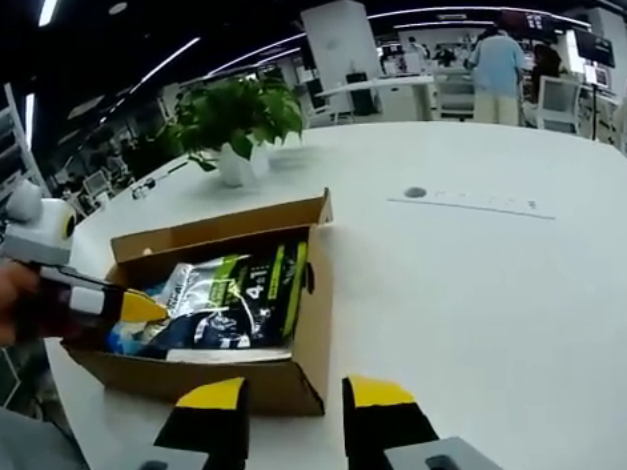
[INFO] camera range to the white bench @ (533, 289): 235 mm.
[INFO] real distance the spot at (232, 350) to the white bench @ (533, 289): 309 mm.
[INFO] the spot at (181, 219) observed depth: 648 mm.
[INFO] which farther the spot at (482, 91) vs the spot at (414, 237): The spot at (482, 91).
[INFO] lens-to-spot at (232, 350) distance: 192 mm.
